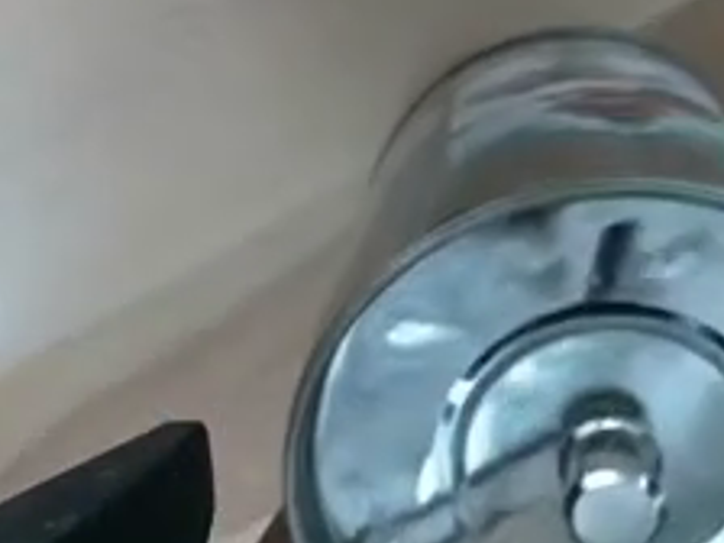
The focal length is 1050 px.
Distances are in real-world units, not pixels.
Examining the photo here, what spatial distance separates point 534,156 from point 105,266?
12.0 cm

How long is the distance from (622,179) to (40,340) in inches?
5.95

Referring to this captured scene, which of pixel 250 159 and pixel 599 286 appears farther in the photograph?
pixel 250 159

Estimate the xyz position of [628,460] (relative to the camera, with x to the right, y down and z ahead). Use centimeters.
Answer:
(2.7, 1.9, 10.4)

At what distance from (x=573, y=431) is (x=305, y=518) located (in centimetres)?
3.0

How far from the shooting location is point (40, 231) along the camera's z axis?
0.692 feet

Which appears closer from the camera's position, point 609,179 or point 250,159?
point 609,179

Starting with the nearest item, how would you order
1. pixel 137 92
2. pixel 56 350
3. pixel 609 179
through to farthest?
pixel 609 179 < pixel 137 92 < pixel 56 350

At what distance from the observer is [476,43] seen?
18.5 centimetres

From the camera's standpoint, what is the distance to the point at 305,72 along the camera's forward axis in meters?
0.192

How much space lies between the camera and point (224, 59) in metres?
0.193

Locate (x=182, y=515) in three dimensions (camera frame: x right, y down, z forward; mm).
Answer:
(-17, 23, 101)

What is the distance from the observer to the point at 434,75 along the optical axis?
0.189 meters

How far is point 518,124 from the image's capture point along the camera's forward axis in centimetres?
12.9

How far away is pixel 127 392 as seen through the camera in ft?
0.731

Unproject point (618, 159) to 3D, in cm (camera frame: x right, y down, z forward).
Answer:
(2.7, -1.2, 10.8)

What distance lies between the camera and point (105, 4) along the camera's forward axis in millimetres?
192

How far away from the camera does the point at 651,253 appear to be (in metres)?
0.102

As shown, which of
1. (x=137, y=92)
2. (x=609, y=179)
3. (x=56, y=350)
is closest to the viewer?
(x=609, y=179)

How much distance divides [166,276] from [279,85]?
45 mm

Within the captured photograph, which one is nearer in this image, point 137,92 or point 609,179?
point 609,179

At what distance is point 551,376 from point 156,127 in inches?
4.54

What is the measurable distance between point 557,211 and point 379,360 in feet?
0.077
